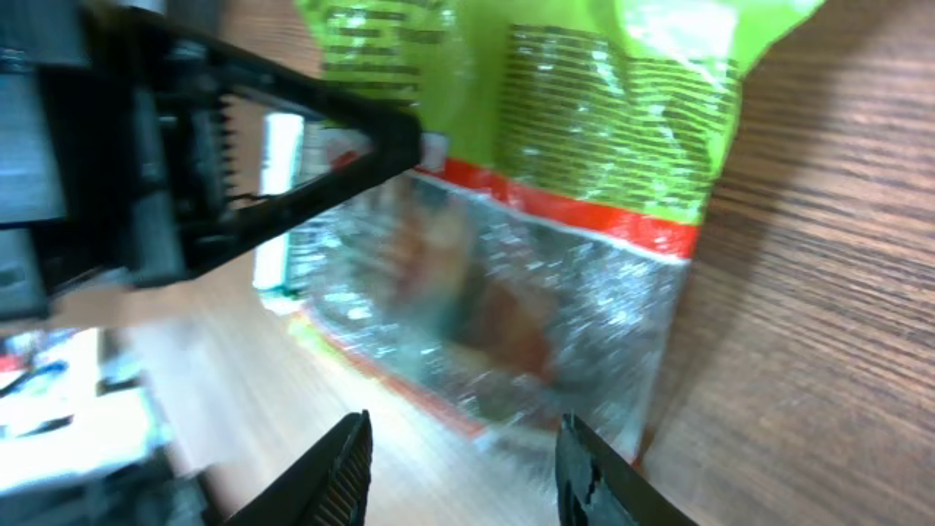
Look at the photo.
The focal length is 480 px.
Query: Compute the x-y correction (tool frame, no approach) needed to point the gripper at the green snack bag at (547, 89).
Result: Right: 23 millimetres, then up: 60 millimetres
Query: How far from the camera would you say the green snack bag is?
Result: 132 millimetres
